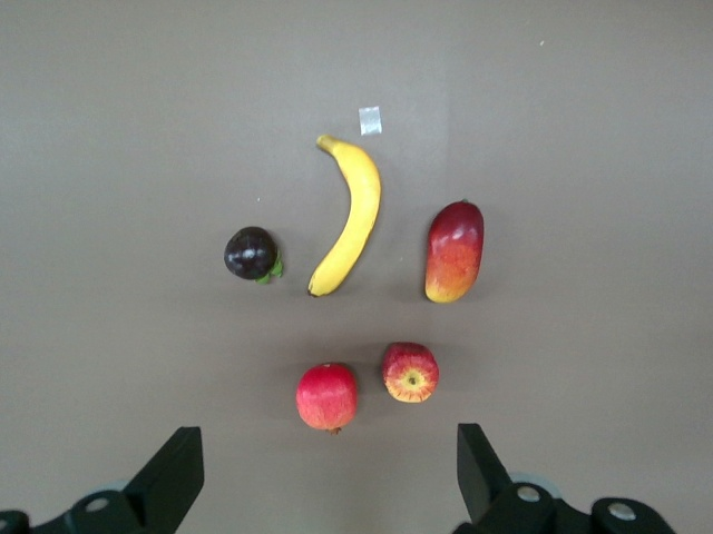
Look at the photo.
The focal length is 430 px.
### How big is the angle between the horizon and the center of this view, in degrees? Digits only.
80

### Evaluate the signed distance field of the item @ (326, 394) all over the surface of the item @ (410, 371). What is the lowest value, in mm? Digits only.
34

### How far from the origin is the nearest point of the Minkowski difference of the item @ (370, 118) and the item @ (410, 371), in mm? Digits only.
251

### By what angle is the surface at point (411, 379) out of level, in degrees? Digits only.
6

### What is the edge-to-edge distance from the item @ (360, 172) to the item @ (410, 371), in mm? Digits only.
97

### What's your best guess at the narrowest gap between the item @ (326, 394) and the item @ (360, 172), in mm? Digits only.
84

